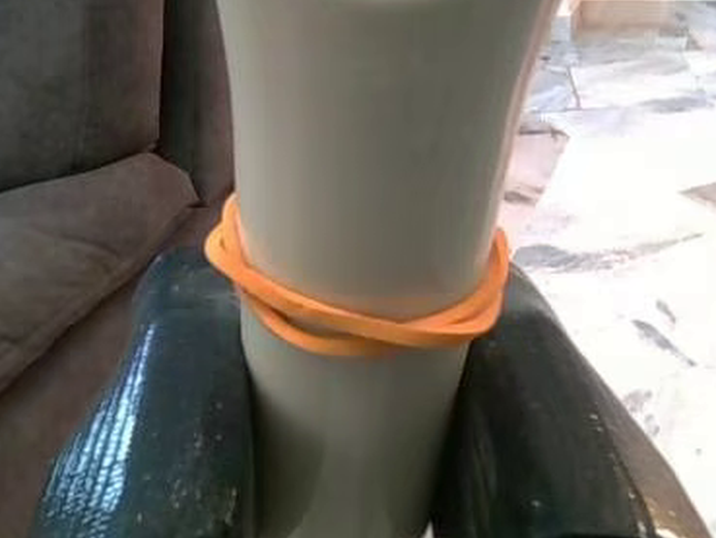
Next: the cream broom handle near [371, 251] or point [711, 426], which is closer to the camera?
the cream broom handle near [371, 251]
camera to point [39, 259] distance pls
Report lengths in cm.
61 cm
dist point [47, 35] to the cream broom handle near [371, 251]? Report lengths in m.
0.70 m
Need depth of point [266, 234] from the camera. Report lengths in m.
0.06 m
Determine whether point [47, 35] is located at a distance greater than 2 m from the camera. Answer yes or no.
no
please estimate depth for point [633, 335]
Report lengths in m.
1.28 m
